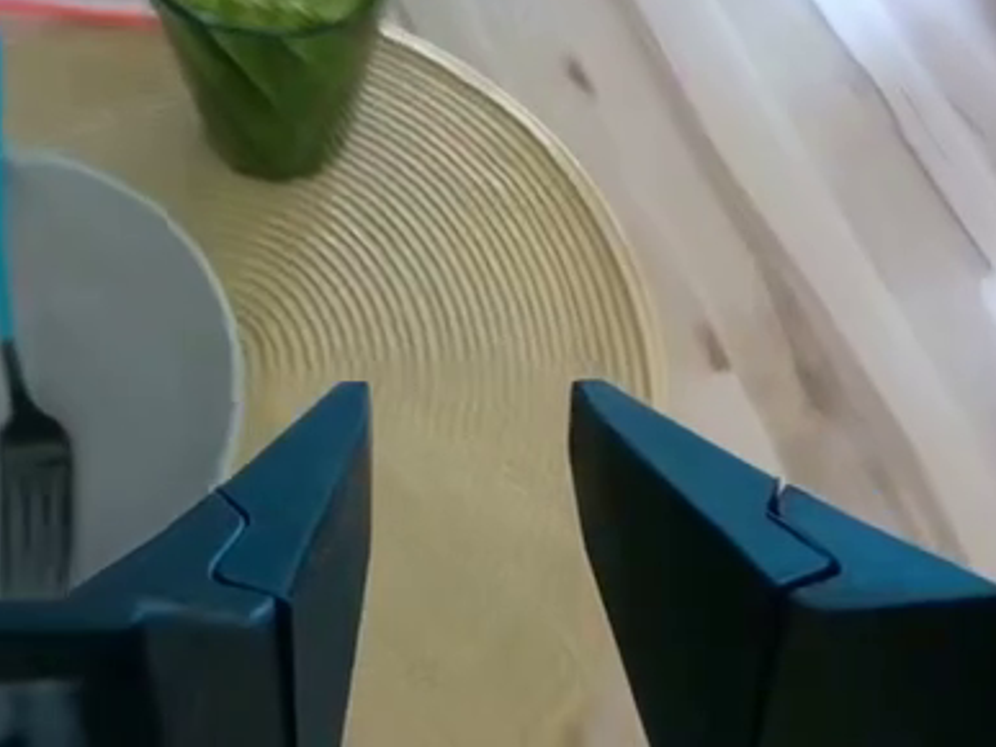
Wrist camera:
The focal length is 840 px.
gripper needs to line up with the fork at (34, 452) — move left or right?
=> Left.
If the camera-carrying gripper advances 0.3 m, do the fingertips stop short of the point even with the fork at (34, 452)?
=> No.
